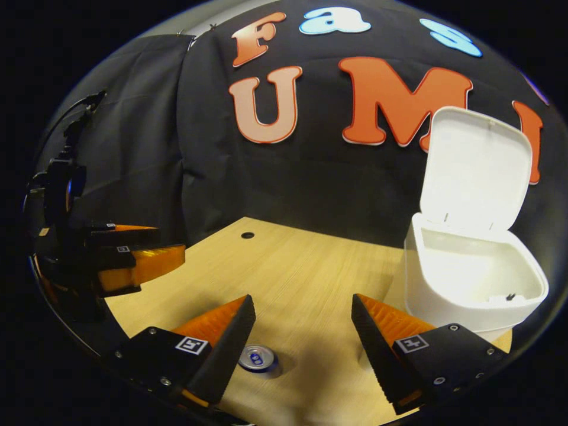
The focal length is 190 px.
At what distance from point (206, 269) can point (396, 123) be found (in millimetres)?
700

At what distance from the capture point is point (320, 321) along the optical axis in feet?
1.124

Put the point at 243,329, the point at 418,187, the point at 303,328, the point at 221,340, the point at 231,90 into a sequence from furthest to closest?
the point at 231,90, the point at 418,187, the point at 303,328, the point at 243,329, the point at 221,340

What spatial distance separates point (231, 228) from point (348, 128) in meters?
0.615

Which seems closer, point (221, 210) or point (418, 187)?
point (418, 187)

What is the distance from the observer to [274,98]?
0.482 meters

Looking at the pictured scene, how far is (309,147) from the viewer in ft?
1.744

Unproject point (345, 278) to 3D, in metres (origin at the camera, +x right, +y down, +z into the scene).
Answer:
(0.165, 0.203, 0.472)

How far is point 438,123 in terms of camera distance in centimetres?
16.2

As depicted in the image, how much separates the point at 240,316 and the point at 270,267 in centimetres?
43.8

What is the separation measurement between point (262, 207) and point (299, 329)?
562 mm

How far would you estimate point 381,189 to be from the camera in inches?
19.27

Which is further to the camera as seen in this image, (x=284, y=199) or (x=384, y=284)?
(x=284, y=199)

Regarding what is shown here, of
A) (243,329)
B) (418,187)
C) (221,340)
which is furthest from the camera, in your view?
(418,187)

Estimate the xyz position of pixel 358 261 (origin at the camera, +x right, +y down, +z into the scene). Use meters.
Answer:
(0.228, 0.170, 0.533)

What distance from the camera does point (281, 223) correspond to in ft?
2.579

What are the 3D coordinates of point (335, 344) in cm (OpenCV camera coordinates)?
(9.5, 29.4, 27.8)

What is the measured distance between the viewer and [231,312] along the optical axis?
11.6 cm

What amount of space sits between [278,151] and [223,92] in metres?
0.360

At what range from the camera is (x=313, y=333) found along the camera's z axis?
0.314 m

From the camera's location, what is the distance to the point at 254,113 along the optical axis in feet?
1.788

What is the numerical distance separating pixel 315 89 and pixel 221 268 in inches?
25.36

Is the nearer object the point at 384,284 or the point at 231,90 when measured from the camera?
the point at 384,284
